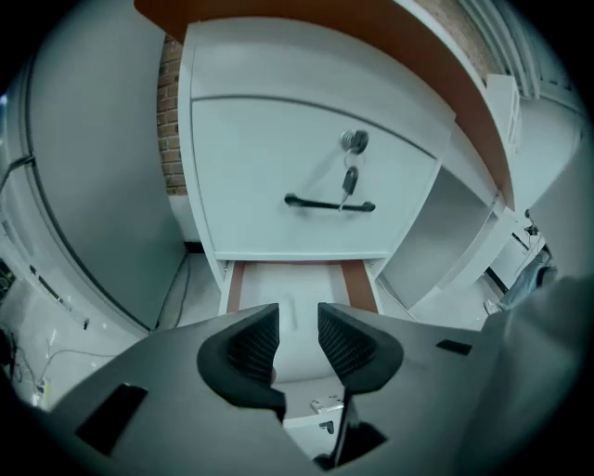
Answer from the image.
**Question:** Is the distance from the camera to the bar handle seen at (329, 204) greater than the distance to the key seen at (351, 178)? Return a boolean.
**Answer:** True

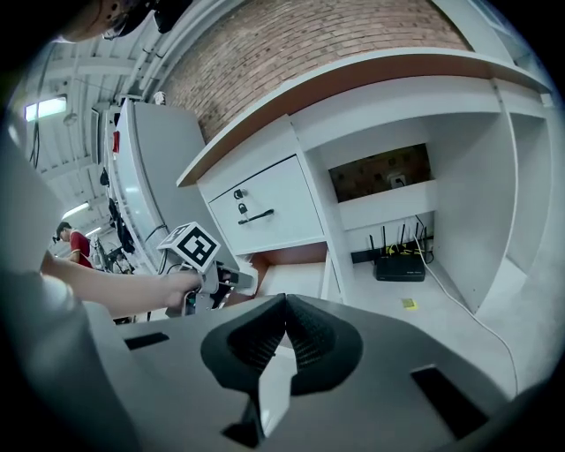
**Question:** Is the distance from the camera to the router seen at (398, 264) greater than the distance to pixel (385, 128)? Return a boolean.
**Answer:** True

